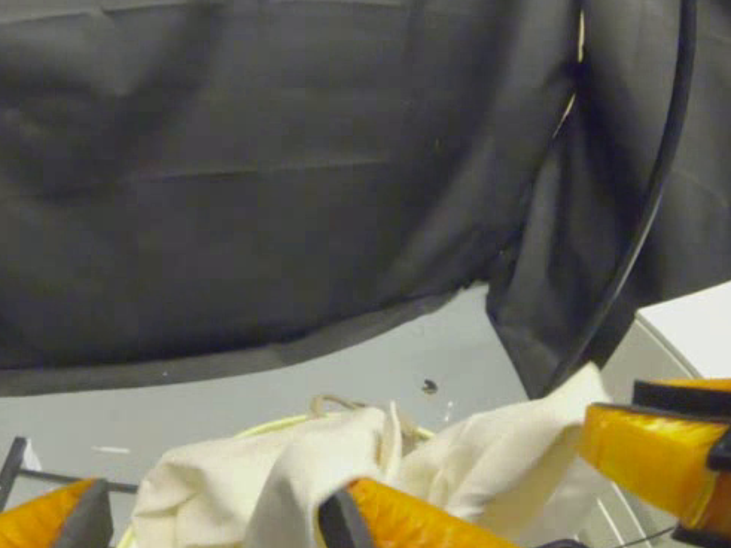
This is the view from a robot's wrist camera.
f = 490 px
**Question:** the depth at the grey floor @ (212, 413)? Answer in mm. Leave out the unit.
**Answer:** 1037

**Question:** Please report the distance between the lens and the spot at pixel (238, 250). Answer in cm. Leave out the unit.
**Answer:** 94.9

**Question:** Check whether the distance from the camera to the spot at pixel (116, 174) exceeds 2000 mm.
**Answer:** No.

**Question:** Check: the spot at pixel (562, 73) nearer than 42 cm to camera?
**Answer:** No.

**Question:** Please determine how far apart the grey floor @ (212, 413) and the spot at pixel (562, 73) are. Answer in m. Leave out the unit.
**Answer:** 1.210

